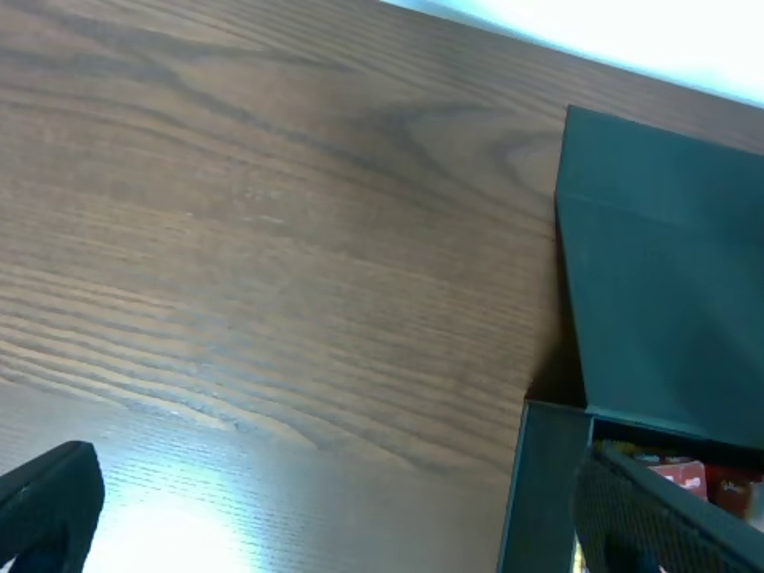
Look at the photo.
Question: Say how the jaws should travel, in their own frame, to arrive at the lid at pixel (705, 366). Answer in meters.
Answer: 0.252 to the right / 0.128 down / 0.217 forward

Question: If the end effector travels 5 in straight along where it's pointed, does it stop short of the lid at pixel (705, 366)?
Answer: Yes

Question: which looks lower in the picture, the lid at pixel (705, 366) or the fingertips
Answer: The fingertips

